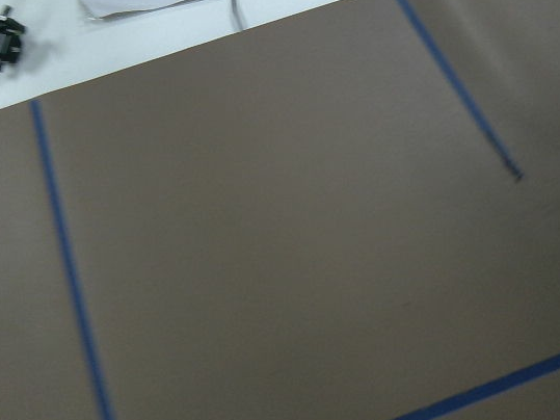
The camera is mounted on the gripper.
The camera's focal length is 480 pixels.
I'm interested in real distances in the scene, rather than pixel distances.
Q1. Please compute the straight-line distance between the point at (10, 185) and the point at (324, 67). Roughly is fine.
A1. Close to 31 cm.

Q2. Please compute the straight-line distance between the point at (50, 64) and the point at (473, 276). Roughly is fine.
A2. Close to 49 cm.

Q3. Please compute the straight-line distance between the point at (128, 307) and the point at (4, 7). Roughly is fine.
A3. Close to 42 cm.

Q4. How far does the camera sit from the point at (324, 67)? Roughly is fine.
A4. It's roughly 46 cm from the lens.

